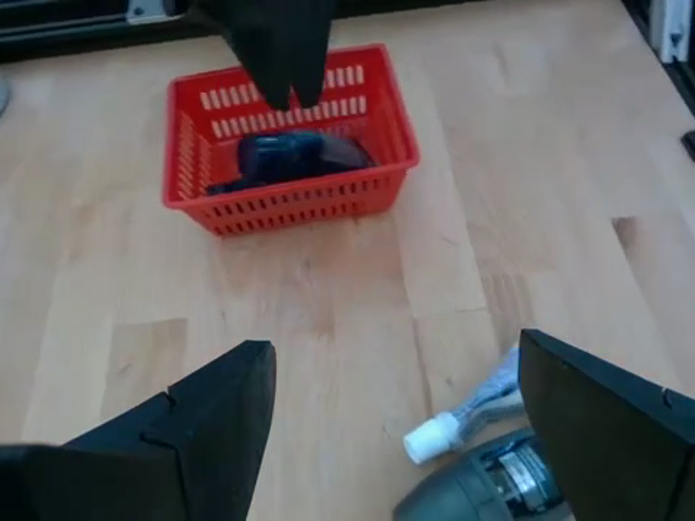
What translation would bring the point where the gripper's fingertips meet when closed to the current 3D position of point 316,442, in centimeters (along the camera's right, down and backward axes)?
(-2.8, 7.9, -14.5)

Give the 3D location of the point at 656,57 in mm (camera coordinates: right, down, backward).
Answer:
(254, -167, -381)

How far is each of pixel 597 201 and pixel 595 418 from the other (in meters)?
0.279

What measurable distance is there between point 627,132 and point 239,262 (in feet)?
0.971

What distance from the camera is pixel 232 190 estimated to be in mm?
297

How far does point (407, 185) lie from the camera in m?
0.335

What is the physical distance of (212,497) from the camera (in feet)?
0.233

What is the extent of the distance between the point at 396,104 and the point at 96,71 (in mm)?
298

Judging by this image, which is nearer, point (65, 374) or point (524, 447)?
point (524, 447)

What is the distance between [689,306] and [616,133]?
0.455 feet

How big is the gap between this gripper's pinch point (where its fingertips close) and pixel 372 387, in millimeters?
166

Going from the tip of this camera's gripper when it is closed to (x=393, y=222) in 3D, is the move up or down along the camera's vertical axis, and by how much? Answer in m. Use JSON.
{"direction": "up", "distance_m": 0.046}

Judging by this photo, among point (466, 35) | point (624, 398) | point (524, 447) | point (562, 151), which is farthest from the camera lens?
point (466, 35)

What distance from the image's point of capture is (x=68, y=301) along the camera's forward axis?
1.020ft

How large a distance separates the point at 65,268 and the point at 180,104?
13.8 centimetres

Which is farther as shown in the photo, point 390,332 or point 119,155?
point 119,155

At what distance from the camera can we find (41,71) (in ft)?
1.420

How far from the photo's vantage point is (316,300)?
297 mm

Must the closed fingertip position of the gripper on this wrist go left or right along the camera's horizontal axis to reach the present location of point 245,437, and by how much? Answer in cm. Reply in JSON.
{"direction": "left", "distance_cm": 2.9}

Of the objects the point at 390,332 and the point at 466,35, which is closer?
the point at 390,332

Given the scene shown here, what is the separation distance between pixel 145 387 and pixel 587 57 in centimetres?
41.6

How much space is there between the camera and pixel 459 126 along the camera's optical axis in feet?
1.175

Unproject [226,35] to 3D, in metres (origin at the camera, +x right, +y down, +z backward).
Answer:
(-0.073, -0.135, -0.283)

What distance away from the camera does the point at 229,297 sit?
0.994ft

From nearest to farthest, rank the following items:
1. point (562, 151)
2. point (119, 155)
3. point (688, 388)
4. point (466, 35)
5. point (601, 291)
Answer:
point (688, 388), point (601, 291), point (562, 151), point (119, 155), point (466, 35)

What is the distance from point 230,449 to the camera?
78 millimetres

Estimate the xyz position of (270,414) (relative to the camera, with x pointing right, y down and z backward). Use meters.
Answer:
(-0.017, 0.033, -0.100)
